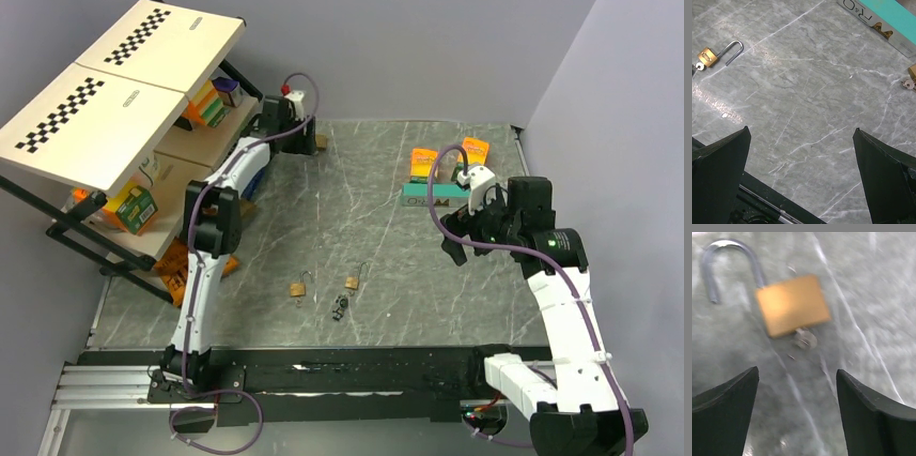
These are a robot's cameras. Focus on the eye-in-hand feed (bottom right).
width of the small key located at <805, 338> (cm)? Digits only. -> 2.7
